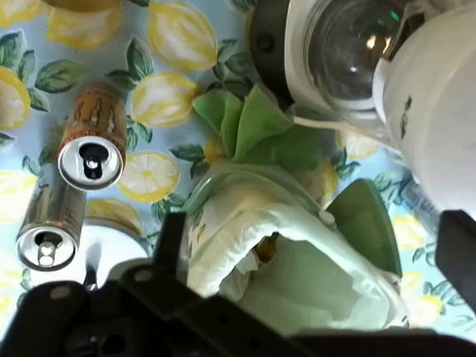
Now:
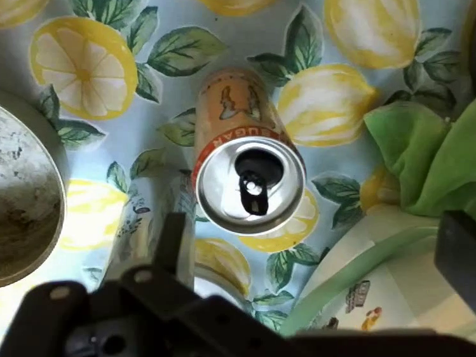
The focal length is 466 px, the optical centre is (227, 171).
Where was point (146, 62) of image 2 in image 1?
[34, 86]
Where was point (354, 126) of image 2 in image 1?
[187, 109]
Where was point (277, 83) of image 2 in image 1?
[128, 88]
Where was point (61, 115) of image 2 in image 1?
out of view
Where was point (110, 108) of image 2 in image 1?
[14, 120]
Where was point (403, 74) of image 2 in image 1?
[213, 71]
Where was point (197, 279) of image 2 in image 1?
[101, 228]
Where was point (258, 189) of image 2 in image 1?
[95, 164]
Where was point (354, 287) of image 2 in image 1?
[197, 215]
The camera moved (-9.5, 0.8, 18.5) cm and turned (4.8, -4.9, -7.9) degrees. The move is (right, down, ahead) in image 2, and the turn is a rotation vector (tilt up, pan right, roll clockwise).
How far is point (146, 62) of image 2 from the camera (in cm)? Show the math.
Same point in image 1: (34, 86)
Lens distortion: small
Without the rotation = (34, 86) rotated by (-4.8, 4.9, 7.9) degrees = (91, 106)
Shift in x = 91 - 146 = -55 px
Pixels from centre = 91 - 227 = -136 px
Depth = (focal length * move right - pixels from centre * move ahead) / shift = (466 * (-9.5) - (-136) * 18.5) / (-55) = (-4427 - (-2516)) / (-55) = -1911 / (-55) = 34.7 cm
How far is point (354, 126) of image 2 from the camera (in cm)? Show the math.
Same point in image 1: (187, 109)
Lens distortion: small
Without the rotation = (187, 109) rotated by (-4.8, 4.9, 7.9) degrees = (233, 146)
Shift in x = 233 - 354 = -121 px
Pixels from centre = 233 - 227 = 6 px
Depth = (focal length * move right - pixels from centre * move ahead) / shift = (466 * (-9.5) - 6 * 18.5) / (-121) = (-4427 - 111) / (-121) = -4538 / (-121) = 37.5 cm
